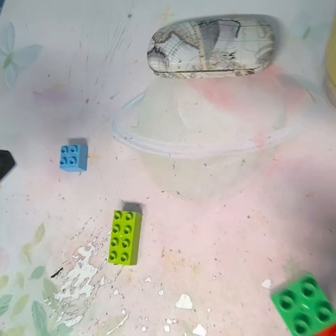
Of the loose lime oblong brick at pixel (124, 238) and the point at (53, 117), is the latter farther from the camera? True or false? True.
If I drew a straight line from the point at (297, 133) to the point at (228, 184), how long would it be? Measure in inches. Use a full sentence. A straight line from the point at (297, 133) to the point at (228, 184) would be 3.9 in long.
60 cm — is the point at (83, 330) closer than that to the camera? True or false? True.
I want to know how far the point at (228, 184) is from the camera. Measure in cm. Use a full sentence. The point at (228, 184) lies at roughly 35.0 cm from the camera.
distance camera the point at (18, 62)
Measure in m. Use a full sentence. Seen from the camera, the point at (18, 62) lies at a depth of 0.537 m.
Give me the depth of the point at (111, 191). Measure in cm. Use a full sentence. The distance between the lens and the point at (111, 191) is 40.7 cm.
